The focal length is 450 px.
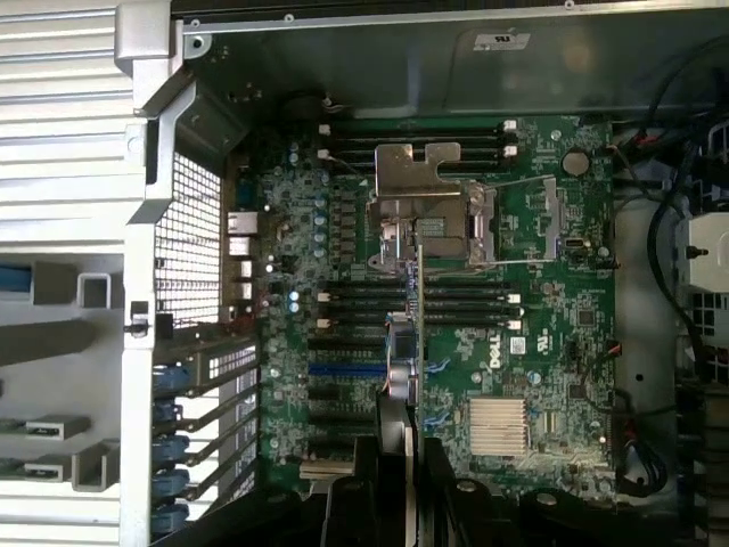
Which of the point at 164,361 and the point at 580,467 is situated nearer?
the point at 164,361

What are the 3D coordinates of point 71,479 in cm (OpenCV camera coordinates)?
(-26.2, 18.0, 39.8)

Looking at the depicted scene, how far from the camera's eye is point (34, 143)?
0.423m

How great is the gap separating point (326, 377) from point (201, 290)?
127 mm

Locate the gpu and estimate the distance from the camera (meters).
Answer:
[411,341], 0.141 meters

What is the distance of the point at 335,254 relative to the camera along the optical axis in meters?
0.373

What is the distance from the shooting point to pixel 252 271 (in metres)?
0.364

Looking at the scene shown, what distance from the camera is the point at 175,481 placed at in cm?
25.4

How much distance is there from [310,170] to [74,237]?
0.768ft

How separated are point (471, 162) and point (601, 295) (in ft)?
0.489

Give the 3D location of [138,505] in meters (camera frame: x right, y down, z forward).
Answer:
(-0.114, 0.115, 0.225)

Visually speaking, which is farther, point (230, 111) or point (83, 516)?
point (83, 516)

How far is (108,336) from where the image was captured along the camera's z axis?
40.2 centimetres

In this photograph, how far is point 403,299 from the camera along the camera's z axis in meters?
0.365

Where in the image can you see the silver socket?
(428, 210)

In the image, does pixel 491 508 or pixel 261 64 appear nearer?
pixel 491 508

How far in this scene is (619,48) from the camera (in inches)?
10.37

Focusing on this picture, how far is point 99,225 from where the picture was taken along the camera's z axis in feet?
1.352

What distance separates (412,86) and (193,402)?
0.262m
